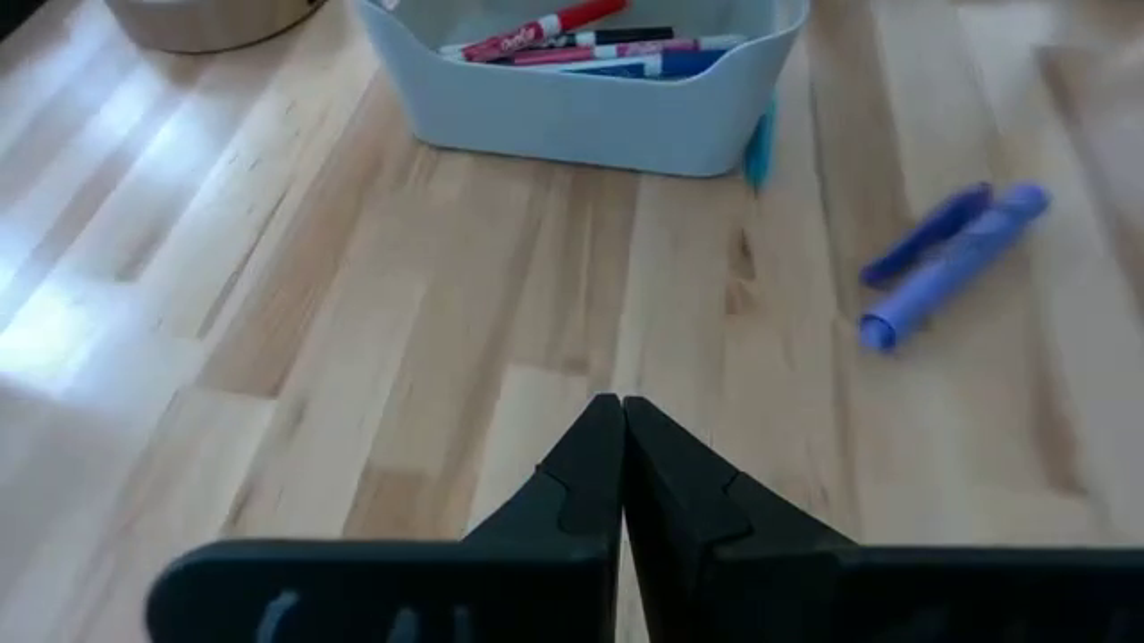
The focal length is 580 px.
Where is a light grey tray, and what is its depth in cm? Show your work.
Location: (653, 125)
Edge pixels: (397, 88), (773, 88)
Size in the image = 773 - 397 = 376 px
True size ≈ 17.2 cm
Depth = focal length · true size / size in the image = 580 · 17.2 / 376 = 26.5 cm
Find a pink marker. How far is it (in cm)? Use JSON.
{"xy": [510, 41], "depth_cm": 32.0}
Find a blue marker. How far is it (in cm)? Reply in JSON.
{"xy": [991, 231], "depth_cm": 25.5}
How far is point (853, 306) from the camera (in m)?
0.254
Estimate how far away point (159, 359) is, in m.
0.246
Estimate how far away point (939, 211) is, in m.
0.272
